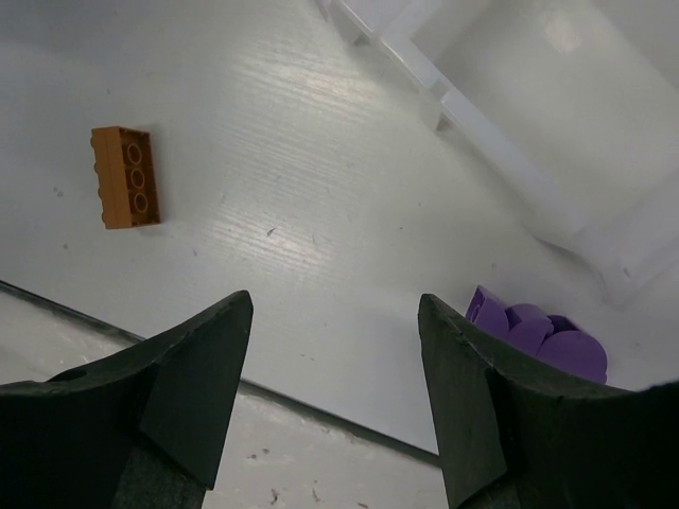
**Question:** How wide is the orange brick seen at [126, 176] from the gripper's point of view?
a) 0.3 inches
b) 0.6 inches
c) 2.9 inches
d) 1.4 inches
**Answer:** d)

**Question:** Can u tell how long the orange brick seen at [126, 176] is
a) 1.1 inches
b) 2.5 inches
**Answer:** b)

